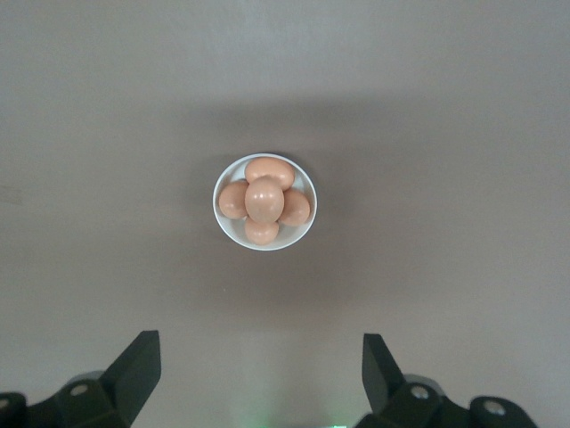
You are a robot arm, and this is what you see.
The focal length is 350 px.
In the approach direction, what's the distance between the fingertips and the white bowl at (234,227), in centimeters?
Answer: 25.8 cm
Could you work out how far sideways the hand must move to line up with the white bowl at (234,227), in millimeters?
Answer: left: 50 mm
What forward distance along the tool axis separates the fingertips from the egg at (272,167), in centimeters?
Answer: 23.1 cm
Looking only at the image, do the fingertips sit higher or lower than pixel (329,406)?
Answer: higher
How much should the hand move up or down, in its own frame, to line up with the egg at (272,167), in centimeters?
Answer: up: 8.7 cm
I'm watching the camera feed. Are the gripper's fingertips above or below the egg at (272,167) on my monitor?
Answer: below
